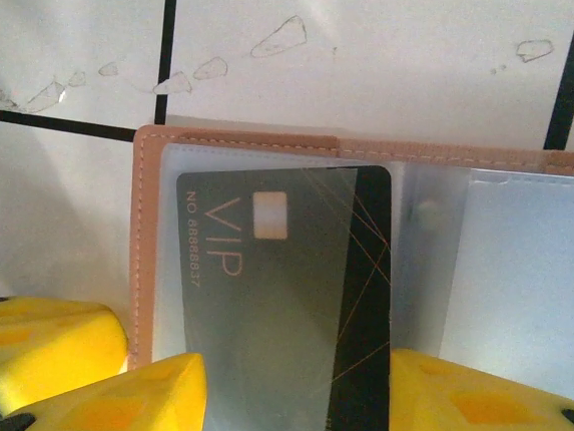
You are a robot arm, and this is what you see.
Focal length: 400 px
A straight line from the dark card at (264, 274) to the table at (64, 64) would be 95 mm long.
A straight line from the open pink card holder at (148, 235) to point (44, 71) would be 68 mm long.
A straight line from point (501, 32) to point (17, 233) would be 162 mm long.
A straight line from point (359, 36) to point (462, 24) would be 22 mm long.
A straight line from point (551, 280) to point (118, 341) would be 114 mm long.
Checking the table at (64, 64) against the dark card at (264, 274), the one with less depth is the dark card.
